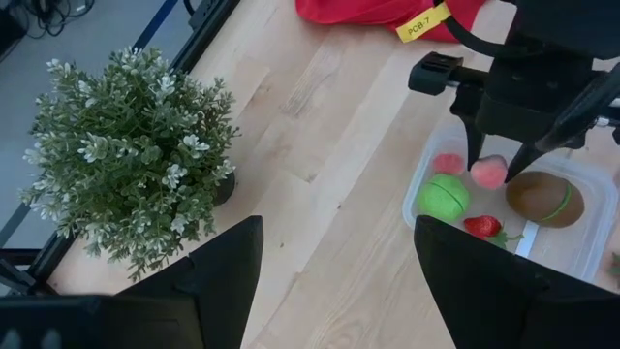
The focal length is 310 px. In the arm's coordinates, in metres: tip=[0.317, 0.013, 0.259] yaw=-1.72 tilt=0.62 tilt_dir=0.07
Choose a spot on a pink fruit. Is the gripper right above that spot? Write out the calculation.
Pink fruit: pixel (489, 172)
Spot straight below the gripper: (357, 252)
Error right in the image ≈ 0.131 m
Error up in the image ≈ 0.073 m
Image right, in the arm's axes = (cos(yaw), sin(yaw)) = (cos(-1.72), sin(-1.72)) = (-0.149, -0.989)
Image up, in the arm's axes = (-sin(yaw), cos(yaw)) = (0.989, -0.149)
Move = error right × image right + error up × image up = 0.131 × (-0.149, -0.989) + 0.073 × (0.989, -0.149) = (0.053, -0.140) m
New position = tip + move = (0.317, 0.013) + (0.053, -0.140) = (0.370, -0.127) m
Length of the move = √(0.053² + (-0.140)²) = 0.150 m
Lined up (within 0.02 m)? 0.150 ≥ 0.02, so no
